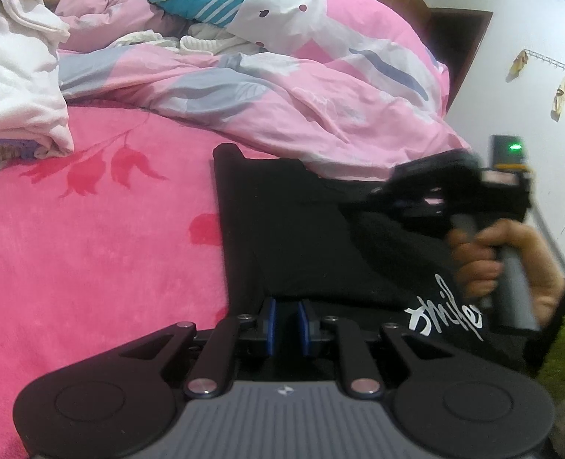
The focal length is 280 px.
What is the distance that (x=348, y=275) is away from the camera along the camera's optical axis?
0.689 feet

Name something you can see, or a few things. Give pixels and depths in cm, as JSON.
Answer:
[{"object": "rumpled pink quilt", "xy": [282, 91], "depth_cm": 42.7}, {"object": "black garment", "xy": [301, 228], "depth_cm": 23.8}]

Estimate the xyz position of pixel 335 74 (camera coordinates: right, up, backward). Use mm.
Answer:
(107, 316, -493)

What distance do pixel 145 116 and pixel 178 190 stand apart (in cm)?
20.0

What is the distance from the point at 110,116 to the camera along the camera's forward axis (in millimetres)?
299

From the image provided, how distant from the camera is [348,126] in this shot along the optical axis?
46.8 cm

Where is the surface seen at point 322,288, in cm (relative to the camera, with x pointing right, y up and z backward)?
(2.7, -4.0, -18.1)

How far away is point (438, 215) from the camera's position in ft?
0.771

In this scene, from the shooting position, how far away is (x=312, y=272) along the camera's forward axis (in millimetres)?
195

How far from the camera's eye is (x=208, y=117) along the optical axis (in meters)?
0.362

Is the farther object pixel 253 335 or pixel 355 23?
pixel 355 23

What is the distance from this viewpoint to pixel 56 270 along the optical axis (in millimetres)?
112

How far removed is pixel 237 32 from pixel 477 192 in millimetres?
596

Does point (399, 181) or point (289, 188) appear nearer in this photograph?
point (399, 181)

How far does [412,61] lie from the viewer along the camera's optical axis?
59.0cm

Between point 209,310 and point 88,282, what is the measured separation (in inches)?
2.70

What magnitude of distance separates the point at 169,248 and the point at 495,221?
259 millimetres

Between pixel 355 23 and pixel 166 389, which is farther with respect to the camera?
pixel 355 23
